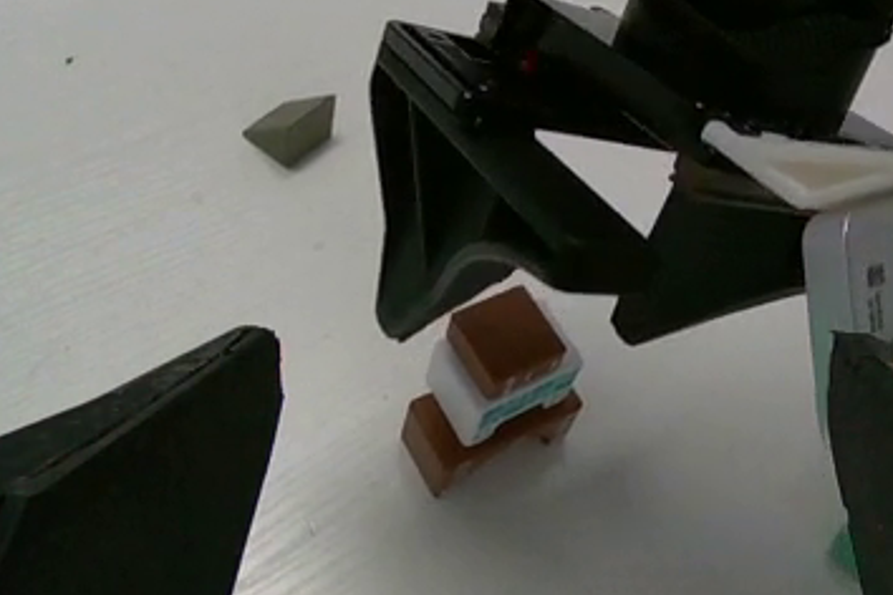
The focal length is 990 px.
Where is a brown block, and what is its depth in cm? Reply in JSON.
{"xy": [505, 339], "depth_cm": 33.0}
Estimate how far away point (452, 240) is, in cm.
23.1
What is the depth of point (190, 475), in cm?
11.7
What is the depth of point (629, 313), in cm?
32.0
